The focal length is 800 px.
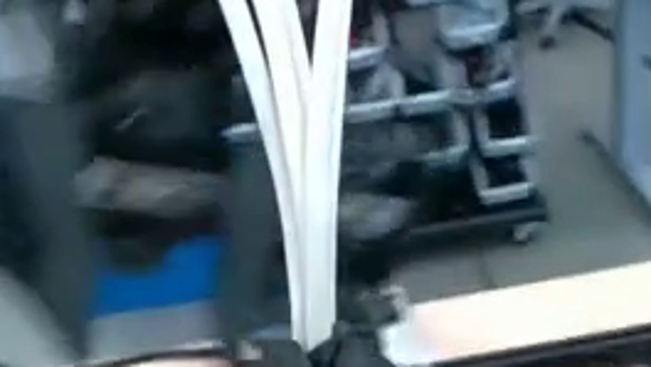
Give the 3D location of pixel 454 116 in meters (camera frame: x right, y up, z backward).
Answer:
(0.353, 0.183, -2.316)

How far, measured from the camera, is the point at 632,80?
101.23 inches

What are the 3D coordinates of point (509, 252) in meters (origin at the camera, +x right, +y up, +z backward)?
(0.524, -0.205, -2.387)

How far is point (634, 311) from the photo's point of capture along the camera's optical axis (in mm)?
722

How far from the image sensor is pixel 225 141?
0.248 meters

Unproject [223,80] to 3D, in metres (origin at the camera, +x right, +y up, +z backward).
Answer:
(-0.033, 0.032, -0.251)

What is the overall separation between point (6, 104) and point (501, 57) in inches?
82.08

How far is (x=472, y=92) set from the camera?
2.244m

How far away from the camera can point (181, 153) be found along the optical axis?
244 millimetres

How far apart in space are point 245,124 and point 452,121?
2.115 m

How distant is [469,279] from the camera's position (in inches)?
89.89

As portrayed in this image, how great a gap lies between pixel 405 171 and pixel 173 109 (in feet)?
0.269

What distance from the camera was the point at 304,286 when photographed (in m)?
0.108

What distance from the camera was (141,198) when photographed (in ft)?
0.785

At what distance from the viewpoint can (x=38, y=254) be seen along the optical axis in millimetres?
223

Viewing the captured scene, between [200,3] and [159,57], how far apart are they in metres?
0.021
